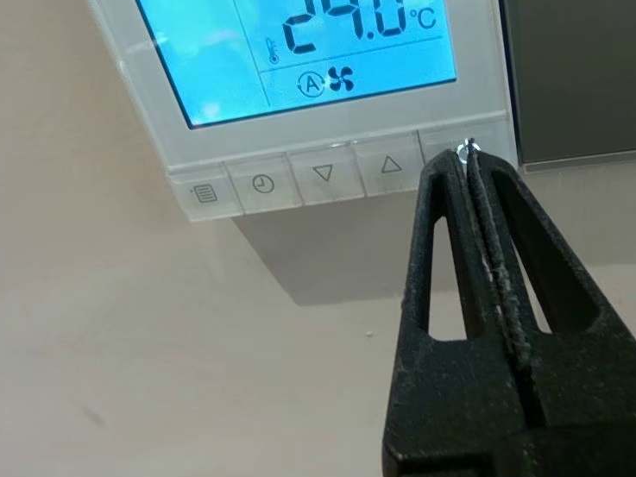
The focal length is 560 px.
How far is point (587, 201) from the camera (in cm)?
14.5
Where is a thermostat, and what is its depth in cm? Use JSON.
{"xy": [293, 4], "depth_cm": 11.3}
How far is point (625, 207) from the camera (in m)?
0.14
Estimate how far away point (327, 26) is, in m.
0.12
